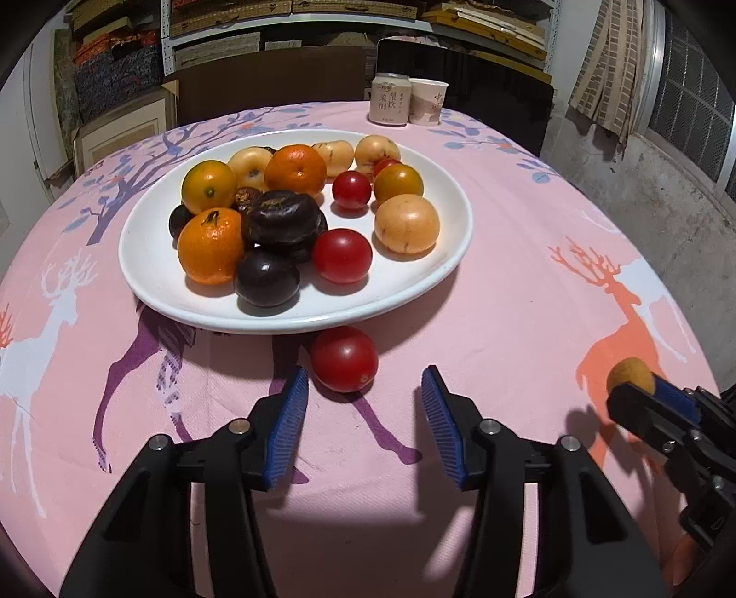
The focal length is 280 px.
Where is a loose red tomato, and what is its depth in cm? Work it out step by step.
Position in the image: (344, 359)
Endpoints: (311, 367), (377, 352)
Span in the image = √((377 - 311)² + (367 - 352)²) = 68 px
Physical span ≈ 2.9 cm
Depth = focal length × physical span / span in the image = 280 × 2.9 / 68 = 11.9 cm
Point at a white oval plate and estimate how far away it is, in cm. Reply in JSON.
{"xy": [451, 258], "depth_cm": 13.7}
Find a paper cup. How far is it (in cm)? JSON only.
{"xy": [428, 102], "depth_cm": 37.5}
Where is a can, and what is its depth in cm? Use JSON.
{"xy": [390, 106], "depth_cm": 36.5}
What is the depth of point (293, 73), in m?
0.867
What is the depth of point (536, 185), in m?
0.295
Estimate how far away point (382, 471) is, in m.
0.106
